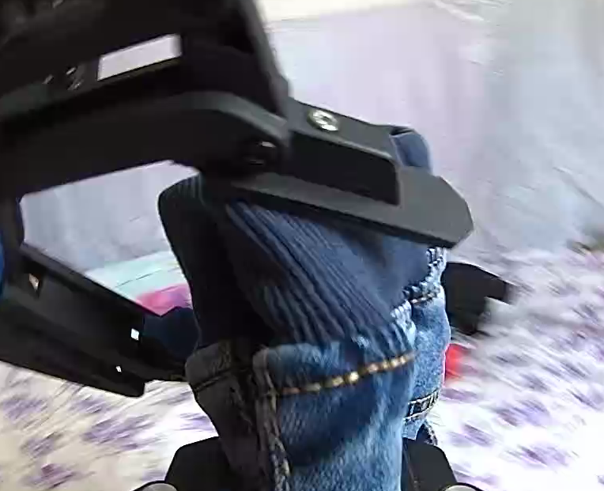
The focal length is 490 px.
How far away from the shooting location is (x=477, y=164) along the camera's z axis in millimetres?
862

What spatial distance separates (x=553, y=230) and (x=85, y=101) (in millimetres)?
880

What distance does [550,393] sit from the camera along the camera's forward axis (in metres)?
0.489

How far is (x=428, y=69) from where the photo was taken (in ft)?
2.912

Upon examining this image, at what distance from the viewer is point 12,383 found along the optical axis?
21.69 inches

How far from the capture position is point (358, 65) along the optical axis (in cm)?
92.7

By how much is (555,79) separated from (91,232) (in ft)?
3.489

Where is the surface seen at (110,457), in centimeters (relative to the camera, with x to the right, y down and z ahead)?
(-17.4, 18.7, 38.4)

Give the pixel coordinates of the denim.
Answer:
(339,455)

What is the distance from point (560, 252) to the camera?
80.1 centimetres

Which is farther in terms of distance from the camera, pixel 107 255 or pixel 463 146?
pixel 107 255

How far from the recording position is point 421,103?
2.940 feet

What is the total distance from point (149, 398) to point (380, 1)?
848mm

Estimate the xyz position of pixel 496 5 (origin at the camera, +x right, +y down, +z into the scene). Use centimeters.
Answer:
(38.4, -48.8, 83.6)

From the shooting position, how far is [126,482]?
1.121 feet

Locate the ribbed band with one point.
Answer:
(307,273)

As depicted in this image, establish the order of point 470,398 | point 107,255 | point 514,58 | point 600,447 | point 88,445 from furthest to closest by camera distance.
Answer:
point 107,255, point 514,58, point 470,398, point 88,445, point 600,447

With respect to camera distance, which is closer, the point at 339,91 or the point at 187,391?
the point at 187,391

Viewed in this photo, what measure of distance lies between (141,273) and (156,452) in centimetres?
48.3
